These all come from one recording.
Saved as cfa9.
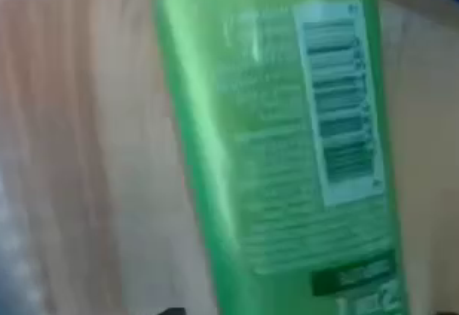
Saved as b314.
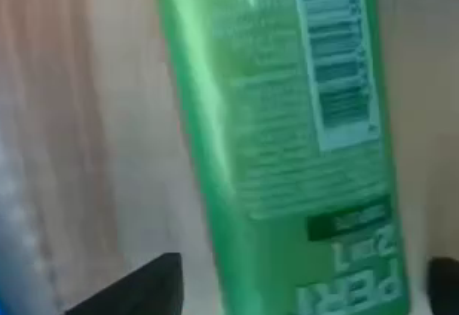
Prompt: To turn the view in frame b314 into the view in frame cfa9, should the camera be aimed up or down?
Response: up

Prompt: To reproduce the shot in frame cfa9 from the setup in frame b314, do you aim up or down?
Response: up

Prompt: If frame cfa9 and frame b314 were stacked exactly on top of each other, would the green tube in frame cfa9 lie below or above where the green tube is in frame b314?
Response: below

